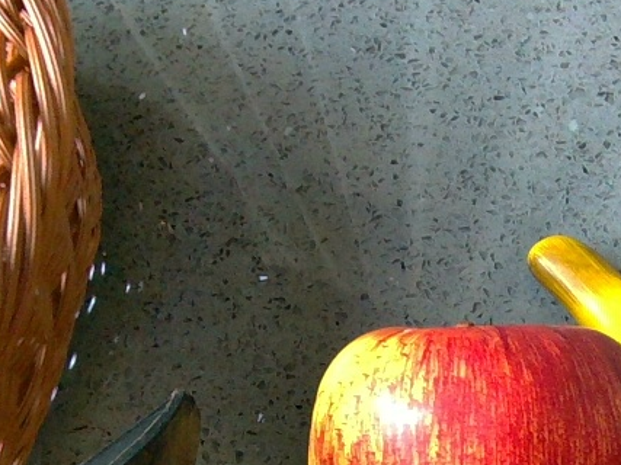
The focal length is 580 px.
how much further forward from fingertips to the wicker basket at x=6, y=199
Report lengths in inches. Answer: 1.1 inches
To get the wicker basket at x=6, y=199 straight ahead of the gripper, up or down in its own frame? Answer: up
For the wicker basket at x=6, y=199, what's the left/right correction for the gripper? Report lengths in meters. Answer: left: 0.081 meters
